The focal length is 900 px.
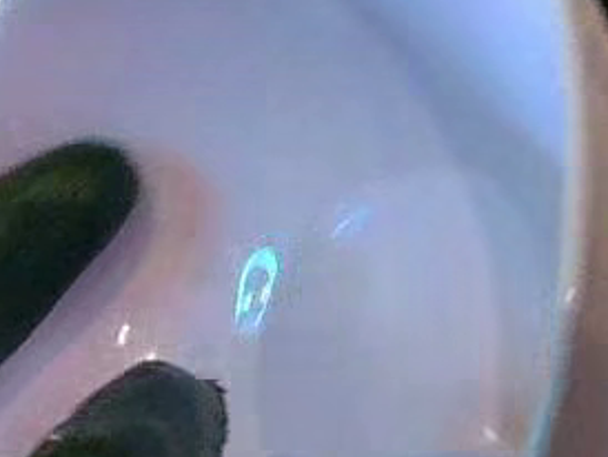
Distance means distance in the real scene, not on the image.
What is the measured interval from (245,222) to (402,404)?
0.164 feet

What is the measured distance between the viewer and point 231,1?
0.166 metres

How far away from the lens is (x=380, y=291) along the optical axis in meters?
0.161

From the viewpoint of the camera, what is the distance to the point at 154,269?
182mm

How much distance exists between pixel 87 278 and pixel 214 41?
5.2 cm

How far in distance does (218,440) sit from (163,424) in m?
0.019

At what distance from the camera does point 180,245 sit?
182mm

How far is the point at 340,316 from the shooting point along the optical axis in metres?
0.165

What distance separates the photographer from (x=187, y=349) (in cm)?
17.8

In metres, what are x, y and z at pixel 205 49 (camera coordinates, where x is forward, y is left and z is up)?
(0.172, 0.018, 0.032)

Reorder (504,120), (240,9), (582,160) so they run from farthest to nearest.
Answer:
(240,9)
(504,120)
(582,160)

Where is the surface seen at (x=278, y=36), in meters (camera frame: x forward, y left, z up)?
(0.166, 0.004, 0.034)

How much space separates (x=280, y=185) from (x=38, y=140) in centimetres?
4.6

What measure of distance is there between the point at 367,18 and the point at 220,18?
30 mm

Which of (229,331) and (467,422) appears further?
(229,331)

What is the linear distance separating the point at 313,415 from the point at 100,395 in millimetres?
80

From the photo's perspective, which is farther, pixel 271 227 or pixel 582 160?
pixel 271 227

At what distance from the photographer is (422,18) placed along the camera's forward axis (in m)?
0.141

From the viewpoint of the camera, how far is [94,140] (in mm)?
180

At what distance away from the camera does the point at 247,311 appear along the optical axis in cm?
17.7

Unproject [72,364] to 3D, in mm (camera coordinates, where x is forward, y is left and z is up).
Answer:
(177, 45, -27)

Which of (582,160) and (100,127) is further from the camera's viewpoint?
(100,127)

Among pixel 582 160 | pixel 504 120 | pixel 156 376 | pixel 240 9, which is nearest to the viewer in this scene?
pixel 582 160
